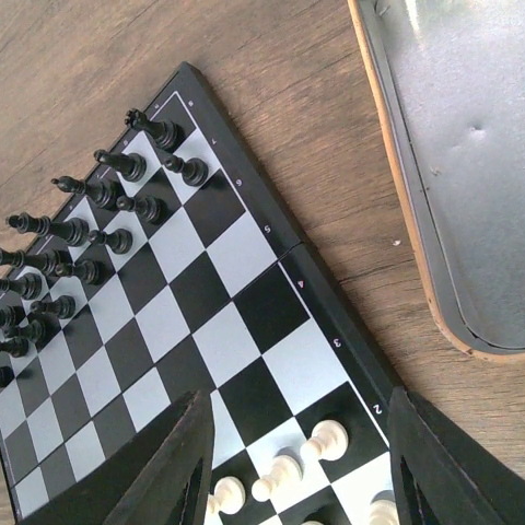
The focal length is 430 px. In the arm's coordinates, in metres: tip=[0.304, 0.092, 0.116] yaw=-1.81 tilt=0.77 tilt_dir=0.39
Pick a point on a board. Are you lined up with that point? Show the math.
Board: at (223, 305)
Spot straight below the gripper: (417, 376)
Offset right in the picture ≈ -0.092 m
Offset up in the picture ≈ 0.031 m
Picture right, in the arm's axes = (cos(yaw), sin(yaw)) = (cos(-1.81), sin(-1.81)) = (-0.237, -0.972)
Picture up, in the arm's axes = (-sin(yaw), cos(yaw)) = (0.972, -0.237)
Move = offset right · picture right + offset up · picture up = -0.092 · (-0.237, -0.972) + 0.031 · (0.972, -0.237) = (0.052, 0.082) m
New position = tip + move = (0.304, 0.092) + (0.052, 0.082) = (0.356, 0.174) m
Length of the move = √(0.052² + 0.082²) = 0.097 m
Lined up (within 0.02 m)? 0.097 ≥ 0.02, so no
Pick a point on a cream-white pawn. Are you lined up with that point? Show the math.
Cream-white pawn: at (328, 443)
Spot straight below the gripper: (417, 376)
Offset right in the picture ≈ -0.031 m
Offset up in the picture ≈ -0.026 m
Picture right, in the arm's axes = (cos(yaw), sin(yaw)) = (cos(-1.81), sin(-1.81)) = (-0.237, -0.972)
Picture up, in the arm's axes = (-sin(yaw), cos(yaw)) = (0.972, -0.237)
Move = offset right · picture right + offset up · picture up = -0.031 · (-0.237, -0.972) + (-0.026) · (0.972, -0.237) = (-0.018, 0.036) m
New position = tip + move = (0.304, 0.092) + (-0.018, 0.036) = (0.286, 0.128) m
Length of the move = √((-0.018)² + 0.036²) = 0.040 m
Lined up (within 0.02 m)? 0.040 ≥ 0.02, so no
